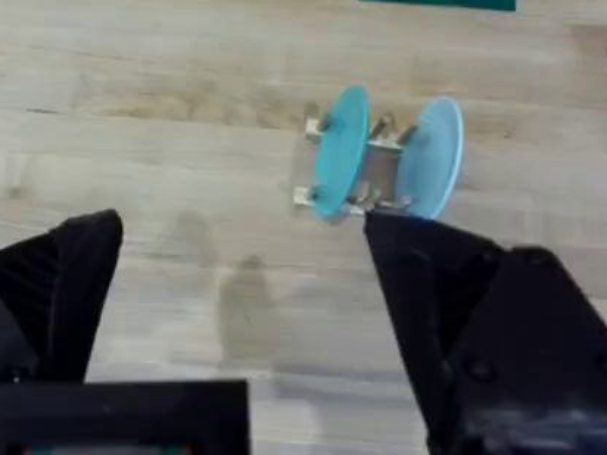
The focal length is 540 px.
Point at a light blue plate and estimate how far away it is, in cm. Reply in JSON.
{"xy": [342, 147], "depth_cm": 44.4}
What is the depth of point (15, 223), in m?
0.515
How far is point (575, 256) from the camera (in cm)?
49.5
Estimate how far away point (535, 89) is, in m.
0.531
